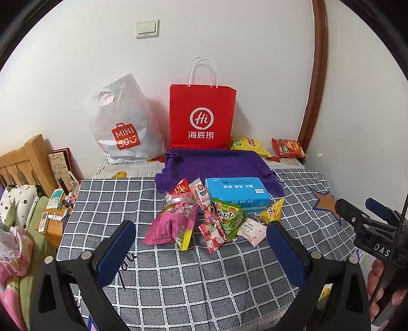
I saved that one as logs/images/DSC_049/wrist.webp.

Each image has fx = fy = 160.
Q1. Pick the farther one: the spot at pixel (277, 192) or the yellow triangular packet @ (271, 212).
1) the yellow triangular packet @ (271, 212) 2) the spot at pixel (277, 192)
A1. 2)

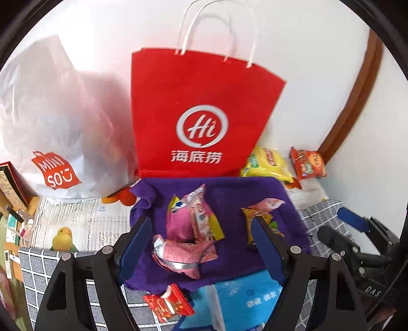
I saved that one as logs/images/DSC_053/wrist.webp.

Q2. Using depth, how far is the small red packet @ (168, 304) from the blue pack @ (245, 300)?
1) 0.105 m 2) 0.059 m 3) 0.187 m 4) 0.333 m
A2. 1)

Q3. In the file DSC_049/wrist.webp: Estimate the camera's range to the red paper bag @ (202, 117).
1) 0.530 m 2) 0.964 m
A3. 1)

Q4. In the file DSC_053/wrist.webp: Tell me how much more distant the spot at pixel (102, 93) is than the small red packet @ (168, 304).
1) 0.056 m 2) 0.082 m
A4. 2)

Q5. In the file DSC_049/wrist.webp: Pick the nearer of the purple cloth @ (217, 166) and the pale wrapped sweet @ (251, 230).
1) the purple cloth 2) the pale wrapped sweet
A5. 2)

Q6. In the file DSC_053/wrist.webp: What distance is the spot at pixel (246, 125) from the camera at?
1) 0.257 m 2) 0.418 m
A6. 1)

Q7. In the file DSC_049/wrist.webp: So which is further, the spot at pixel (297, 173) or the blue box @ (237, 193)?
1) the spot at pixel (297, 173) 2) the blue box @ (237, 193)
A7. 1)

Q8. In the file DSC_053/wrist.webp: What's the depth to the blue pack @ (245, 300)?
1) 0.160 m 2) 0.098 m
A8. 1)

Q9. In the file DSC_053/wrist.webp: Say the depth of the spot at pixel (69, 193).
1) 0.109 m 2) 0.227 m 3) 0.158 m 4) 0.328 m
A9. 2)

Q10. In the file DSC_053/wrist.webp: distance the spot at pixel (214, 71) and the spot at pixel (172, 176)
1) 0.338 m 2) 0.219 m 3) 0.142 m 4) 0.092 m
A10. 2)

